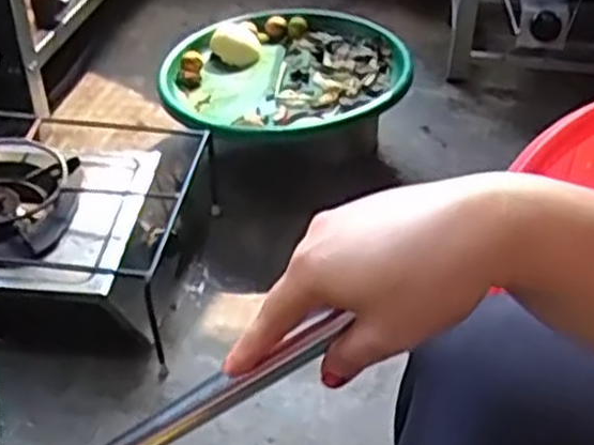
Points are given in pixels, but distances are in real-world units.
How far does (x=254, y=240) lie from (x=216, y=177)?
107 millimetres

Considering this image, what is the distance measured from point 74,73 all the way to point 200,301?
0.548 meters

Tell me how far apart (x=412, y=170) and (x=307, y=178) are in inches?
7.43

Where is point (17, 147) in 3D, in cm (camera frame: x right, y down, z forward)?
(-36.7, -9.9, 107.7)

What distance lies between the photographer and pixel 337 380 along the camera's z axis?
407 millimetres

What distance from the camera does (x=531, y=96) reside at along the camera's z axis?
1.481 meters

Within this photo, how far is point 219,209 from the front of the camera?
118.4 centimetres

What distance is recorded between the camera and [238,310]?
1.068 m

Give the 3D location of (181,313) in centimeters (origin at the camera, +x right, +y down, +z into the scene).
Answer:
(-14.9, 11.8, 105.7)

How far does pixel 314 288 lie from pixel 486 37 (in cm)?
129.7

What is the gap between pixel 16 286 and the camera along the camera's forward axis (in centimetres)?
93.5

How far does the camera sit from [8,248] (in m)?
0.973

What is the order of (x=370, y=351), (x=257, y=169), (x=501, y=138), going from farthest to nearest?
(x=501, y=138) > (x=257, y=169) > (x=370, y=351)

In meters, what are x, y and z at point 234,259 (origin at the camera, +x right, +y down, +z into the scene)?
(-0.090, 0.054, 1.190)

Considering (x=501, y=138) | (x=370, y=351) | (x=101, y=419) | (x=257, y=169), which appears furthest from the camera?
(x=501, y=138)

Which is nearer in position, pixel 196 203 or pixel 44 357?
pixel 44 357

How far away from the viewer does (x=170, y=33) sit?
1.566 meters

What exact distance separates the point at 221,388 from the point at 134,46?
48.48 inches

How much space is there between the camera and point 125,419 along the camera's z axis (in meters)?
0.939

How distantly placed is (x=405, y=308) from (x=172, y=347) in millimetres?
701

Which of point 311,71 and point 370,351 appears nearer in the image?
point 370,351

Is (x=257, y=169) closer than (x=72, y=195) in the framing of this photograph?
No

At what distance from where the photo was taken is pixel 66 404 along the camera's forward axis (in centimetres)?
94.4
